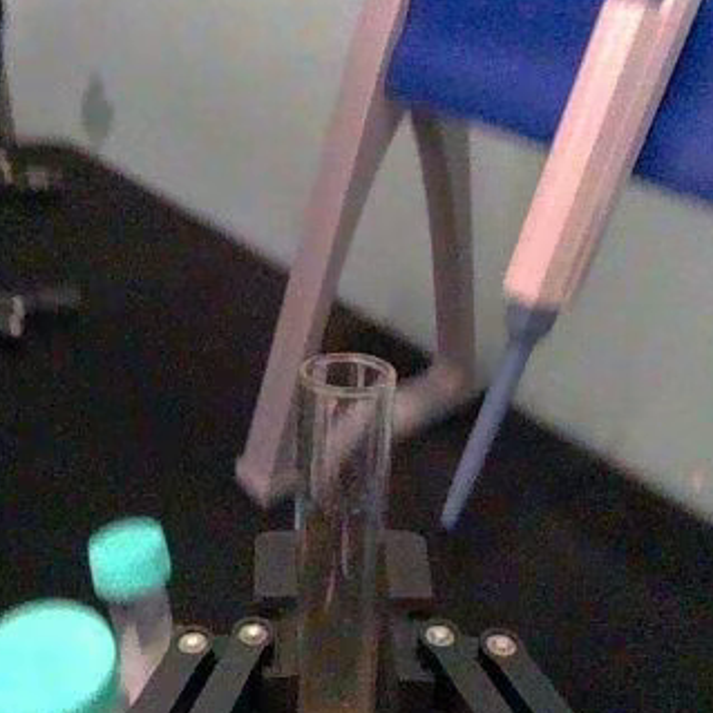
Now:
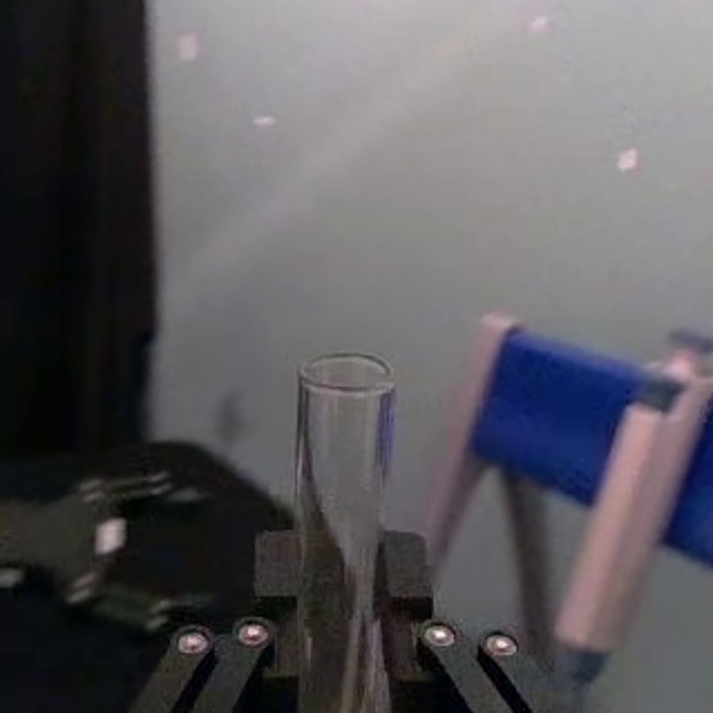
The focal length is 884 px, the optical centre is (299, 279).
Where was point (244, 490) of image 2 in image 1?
[120, 186]
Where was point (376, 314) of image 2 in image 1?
out of view
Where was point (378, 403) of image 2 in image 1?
moved
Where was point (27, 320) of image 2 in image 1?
out of view
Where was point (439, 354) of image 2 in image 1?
[335, 2]
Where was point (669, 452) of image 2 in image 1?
[654, 56]
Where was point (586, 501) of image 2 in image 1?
[536, 135]
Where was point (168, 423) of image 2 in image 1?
[25, 119]
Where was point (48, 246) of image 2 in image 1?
out of view
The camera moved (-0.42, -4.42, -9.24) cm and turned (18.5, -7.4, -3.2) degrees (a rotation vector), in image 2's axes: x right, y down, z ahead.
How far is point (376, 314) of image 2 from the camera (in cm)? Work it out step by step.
In image 1: out of view, so can't triangulate
Depth by eye ≈ 73.5 cm
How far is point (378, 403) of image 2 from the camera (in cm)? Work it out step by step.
In image 1: it moved, so can't triangulate
Depth by eye ≈ 14.0 cm
